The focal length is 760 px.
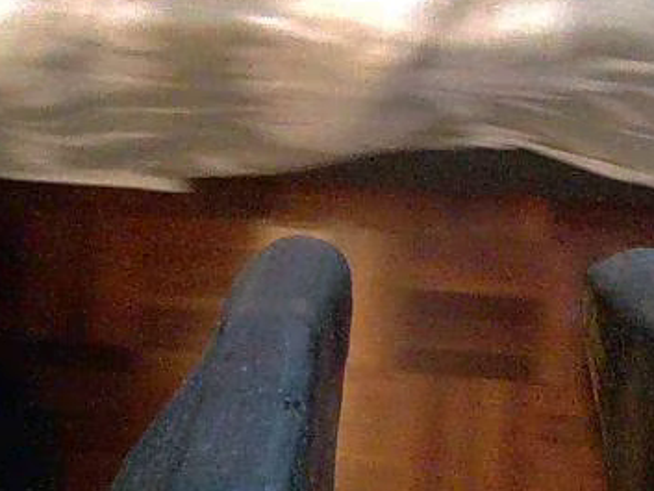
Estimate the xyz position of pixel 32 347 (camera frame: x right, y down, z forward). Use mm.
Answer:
(-331, 116, 899)

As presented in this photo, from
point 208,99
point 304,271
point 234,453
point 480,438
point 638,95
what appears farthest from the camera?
point 480,438

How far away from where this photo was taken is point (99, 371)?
882 mm

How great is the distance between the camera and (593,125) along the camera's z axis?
11.72 inches

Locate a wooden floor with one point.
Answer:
[447,352]

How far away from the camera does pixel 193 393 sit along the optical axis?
6.9 centimetres

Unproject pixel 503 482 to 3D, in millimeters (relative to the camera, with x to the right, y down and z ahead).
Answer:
(168, 225, 699)

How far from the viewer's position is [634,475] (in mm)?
81

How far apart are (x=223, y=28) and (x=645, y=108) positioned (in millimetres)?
161

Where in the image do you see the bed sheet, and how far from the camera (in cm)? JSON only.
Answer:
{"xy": [375, 0], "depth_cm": 25.5}

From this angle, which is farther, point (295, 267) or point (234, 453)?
point (295, 267)

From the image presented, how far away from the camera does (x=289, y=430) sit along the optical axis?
63 millimetres

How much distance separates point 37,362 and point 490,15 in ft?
2.561

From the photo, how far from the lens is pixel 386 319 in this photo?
72.7 centimetres

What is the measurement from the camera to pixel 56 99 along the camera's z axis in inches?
13.43

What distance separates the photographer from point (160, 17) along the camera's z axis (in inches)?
10.80

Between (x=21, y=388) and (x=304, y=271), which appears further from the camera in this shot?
(x=21, y=388)

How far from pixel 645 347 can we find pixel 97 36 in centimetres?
25.4

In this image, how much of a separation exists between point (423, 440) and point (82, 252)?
17.30 inches
